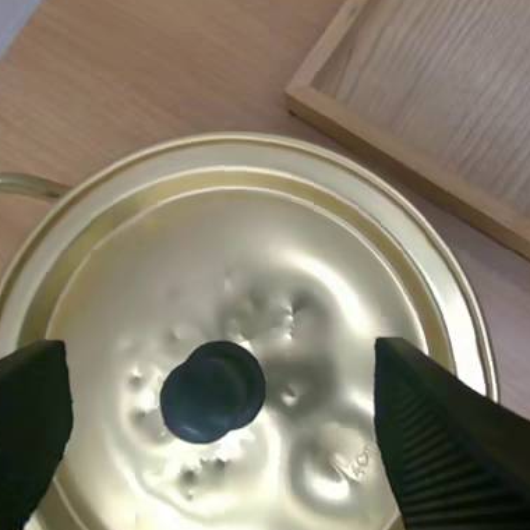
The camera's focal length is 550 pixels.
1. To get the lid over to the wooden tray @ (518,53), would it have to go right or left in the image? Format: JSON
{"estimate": "right"}
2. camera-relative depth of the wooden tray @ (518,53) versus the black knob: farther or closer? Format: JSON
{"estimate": "farther"}
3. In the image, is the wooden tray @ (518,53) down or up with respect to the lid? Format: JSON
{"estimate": "up"}
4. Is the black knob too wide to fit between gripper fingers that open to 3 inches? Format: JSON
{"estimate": false}
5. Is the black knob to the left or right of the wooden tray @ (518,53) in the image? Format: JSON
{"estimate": "left"}
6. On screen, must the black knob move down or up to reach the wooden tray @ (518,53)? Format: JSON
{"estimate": "up"}
